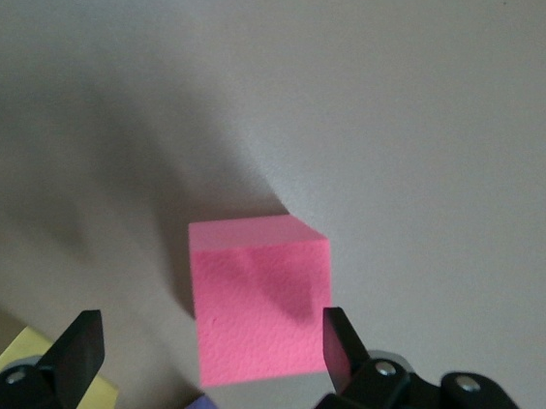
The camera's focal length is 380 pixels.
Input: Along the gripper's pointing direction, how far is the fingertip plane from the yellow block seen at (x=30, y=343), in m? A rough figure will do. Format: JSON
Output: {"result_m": 0.03}
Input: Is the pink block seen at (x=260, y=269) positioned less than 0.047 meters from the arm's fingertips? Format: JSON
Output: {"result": true}
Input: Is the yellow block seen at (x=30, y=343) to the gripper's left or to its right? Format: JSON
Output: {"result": "left"}
